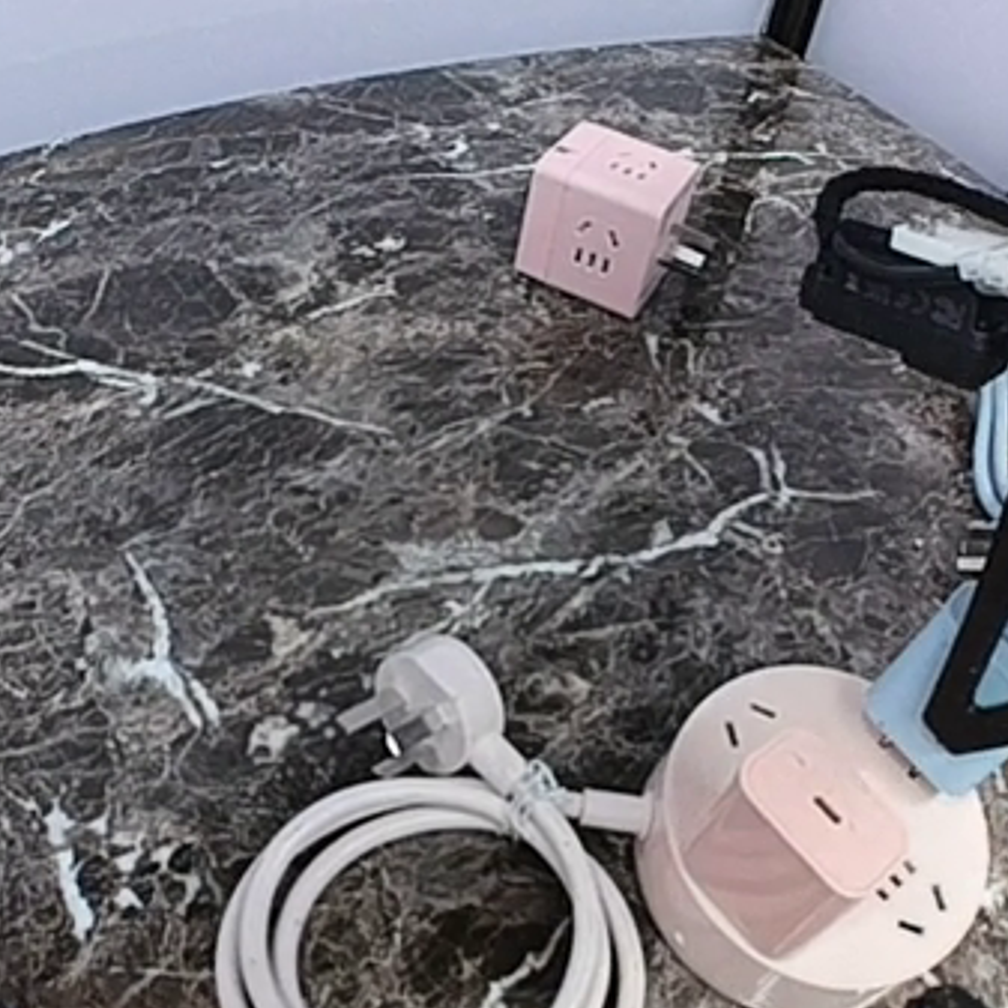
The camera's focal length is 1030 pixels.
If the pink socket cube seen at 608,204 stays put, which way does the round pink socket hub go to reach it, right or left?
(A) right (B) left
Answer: (B) left
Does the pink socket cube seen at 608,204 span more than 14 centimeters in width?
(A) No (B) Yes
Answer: (A) No
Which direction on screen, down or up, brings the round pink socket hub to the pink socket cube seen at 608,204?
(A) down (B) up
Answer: (B) up
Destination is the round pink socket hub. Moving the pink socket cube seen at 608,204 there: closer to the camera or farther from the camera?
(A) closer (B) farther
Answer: (A) closer
